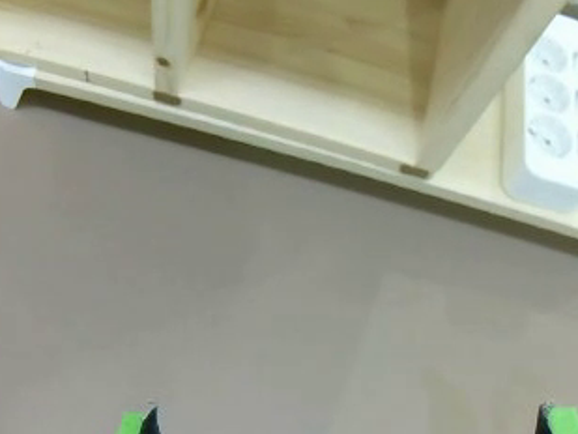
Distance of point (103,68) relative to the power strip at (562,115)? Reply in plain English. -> 0.352 metres or so.
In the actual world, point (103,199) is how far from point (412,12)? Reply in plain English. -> 0.292 metres
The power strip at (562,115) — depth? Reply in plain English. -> 0.500 metres.
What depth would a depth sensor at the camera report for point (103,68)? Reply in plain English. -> Roughly 0.478 metres.
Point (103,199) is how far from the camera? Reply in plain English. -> The camera is 0.511 metres from point (103,199).
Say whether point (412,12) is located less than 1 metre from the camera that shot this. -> Yes.
